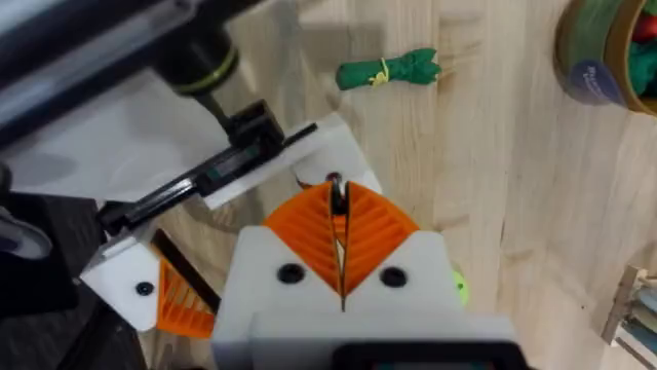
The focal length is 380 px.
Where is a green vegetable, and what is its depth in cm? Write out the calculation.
Location: (390, 71)
Opposite edges: (335, 83), (437, 64)
Apparent span = sqrt((437 - 335)^2 + (83 - 64)^2) = 104 px
Physical span ≈ 10.0 cm
Depth = focal length * physical span / apparent span = 380 * 10.0 / 104 = 36.5 cm
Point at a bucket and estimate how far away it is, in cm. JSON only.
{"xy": [616, 62], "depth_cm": 31.8}
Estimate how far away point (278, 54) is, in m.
0.36
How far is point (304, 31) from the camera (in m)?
0.35
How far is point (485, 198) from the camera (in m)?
0.44
